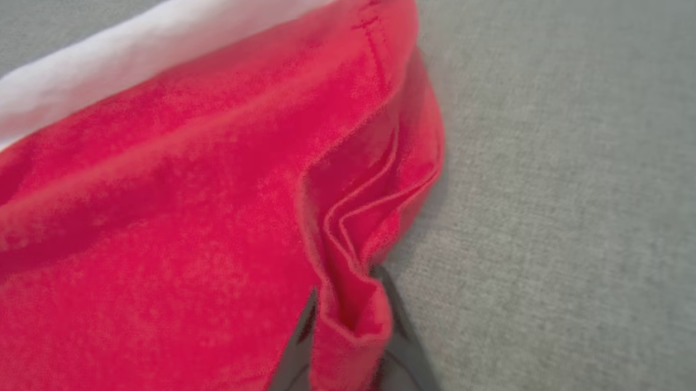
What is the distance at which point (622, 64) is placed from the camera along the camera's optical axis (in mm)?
132

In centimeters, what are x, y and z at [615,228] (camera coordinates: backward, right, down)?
(-10.0, 6.7, 0.8)

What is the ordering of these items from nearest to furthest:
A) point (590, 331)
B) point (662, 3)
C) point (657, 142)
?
point (590, 331) → point (657, 142) → point (662, 3)

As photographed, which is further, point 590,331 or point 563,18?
point 563,18

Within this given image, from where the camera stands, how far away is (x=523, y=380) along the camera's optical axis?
86 millimetres

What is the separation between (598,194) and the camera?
4.20 inches

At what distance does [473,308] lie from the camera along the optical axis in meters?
0.10

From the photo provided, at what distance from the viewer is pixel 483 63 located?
149mm

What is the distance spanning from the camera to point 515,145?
124 millimetres

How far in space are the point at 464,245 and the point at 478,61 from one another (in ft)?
0.25

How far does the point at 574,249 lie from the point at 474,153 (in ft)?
0.13

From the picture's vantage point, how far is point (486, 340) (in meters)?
0.09

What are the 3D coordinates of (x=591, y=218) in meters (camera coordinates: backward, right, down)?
(-0.103, 0.062, 0.006)

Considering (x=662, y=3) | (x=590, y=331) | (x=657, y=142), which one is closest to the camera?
(x=590, y=331)

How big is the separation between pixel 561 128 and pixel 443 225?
0.153 ft

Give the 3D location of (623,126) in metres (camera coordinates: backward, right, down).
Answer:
(-0.117, 0.078, -0.019)

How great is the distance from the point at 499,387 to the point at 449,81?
4.07 inches

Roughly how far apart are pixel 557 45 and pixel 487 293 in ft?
0.31

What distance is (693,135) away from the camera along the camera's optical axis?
11.0 centimetres

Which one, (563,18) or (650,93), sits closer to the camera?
(650,93)

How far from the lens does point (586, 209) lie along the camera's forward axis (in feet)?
0.35

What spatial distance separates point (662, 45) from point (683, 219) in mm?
67
